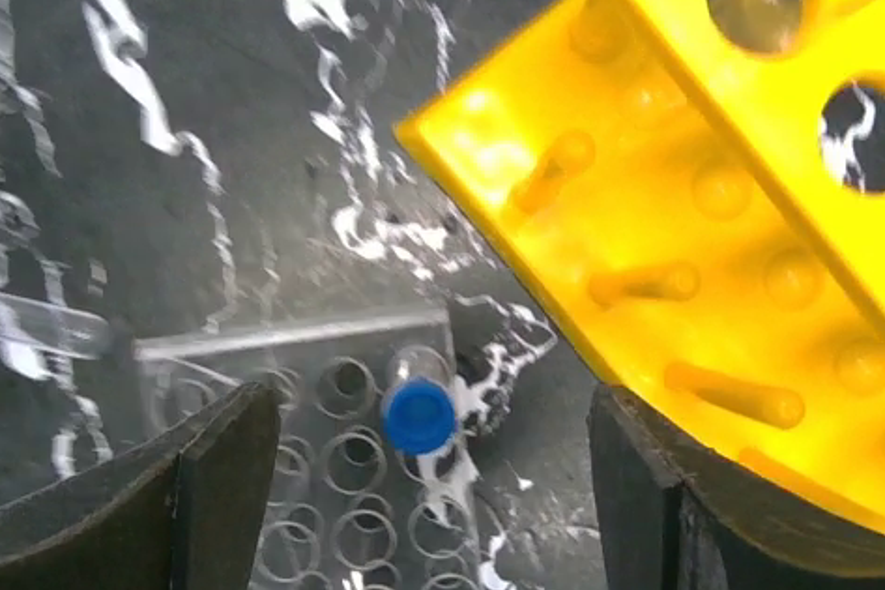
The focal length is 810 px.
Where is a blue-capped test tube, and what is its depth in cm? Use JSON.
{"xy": [418, 399], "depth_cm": 14.7}
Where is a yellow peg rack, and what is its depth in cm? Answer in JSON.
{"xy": [725, 274], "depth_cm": 22.2}
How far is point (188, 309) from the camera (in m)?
0.227
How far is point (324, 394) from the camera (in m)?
0.230
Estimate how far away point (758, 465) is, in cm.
21.9
